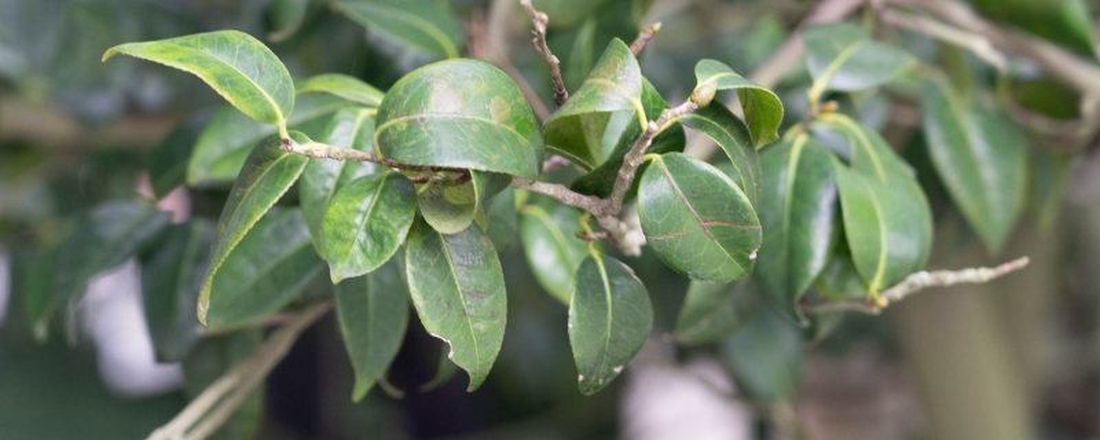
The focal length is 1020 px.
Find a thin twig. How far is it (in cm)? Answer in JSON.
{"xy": [915, 288], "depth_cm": 43.7}
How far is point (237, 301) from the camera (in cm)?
47.2
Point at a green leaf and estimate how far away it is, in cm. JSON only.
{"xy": [252, 202], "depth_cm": 32.0}
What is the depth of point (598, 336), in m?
0.372
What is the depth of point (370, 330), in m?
0.466
